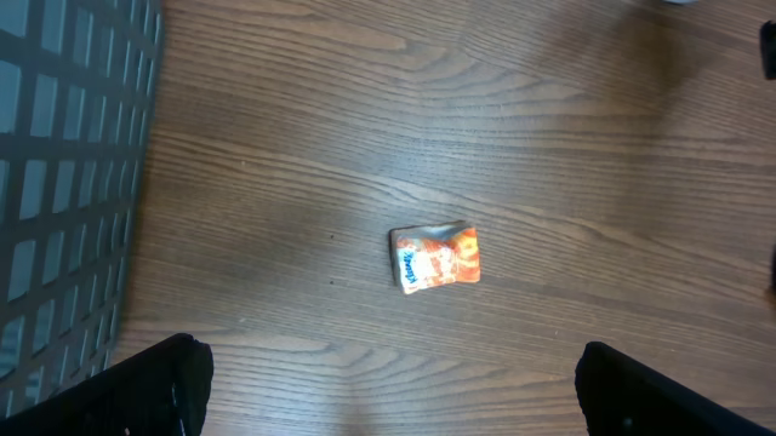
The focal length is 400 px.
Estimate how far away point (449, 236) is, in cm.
35.3
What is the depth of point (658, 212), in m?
0.403
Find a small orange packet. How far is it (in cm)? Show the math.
Location: (434, 250)
Opposite edges: (393, 262), (478, 250)
Size in pixels = √((478 − 393)² + (262 − 250)²) = 86 px
Physical size ≈ 7.6 cm
Distance from the camera = focal length × physical size / size in pixels = 400 × 7.6 / 86 = 35.3 cm
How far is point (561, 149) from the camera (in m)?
0.379
